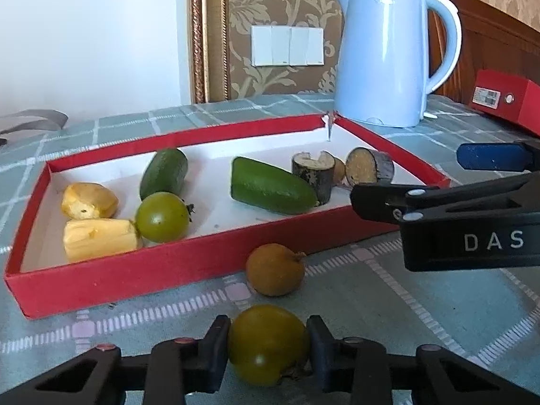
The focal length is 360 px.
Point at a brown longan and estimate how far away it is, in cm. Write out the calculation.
Location: (274, 269)
Opposite edges: (245, 270), (305, 270)
Apparent size = 305 - 245 = 60 px
Actual size ≈ 3.3 cm
Depth = focal length · actual size / apparent size = 360 · 3.3 / 60 = 19.8 cm
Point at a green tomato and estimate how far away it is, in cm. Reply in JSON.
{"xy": [267, 344], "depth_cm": 12.7}
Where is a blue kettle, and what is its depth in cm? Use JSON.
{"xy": [391, 55], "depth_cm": 46.6}
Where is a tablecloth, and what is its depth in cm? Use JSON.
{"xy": [438, 312], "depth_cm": 18.7}
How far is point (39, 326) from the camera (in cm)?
16.9
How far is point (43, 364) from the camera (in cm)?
14.8
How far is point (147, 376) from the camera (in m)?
0.078
